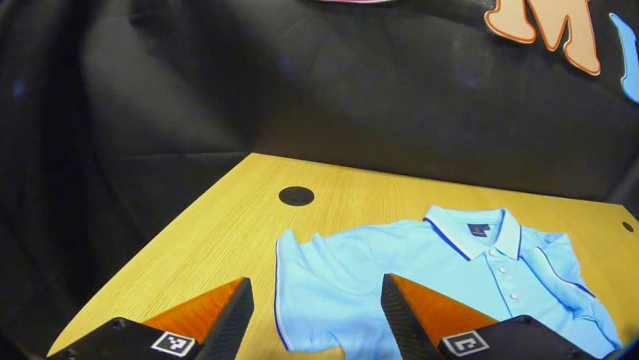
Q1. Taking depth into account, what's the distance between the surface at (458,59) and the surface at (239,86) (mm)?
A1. ~365 mm.

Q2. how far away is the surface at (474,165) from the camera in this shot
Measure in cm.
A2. ~42.0 cm.

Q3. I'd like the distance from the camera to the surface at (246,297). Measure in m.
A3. ~0.132 m.

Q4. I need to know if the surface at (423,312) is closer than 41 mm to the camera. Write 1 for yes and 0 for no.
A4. 0

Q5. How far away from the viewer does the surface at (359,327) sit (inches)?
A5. ~7.2 in.

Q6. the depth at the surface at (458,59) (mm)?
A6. ~323 mm.

